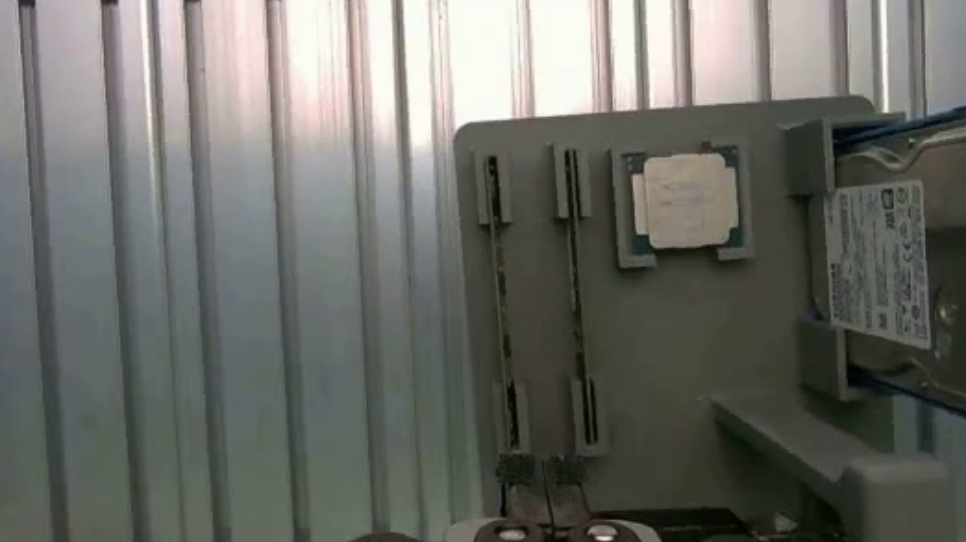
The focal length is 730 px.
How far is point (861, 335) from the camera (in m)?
0.309
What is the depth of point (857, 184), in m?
0.304
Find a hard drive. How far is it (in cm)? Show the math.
Position in the image: (952, 272)
Endpoints: (949, 115), (949, 407)
Size in the image = 407 - 115 = 292 px
True size: about 10.4 cm
Distance = focal length * true size / size in the image = 730 * 10.4 / 292 = 26.0 cm
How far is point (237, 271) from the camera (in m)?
0.358
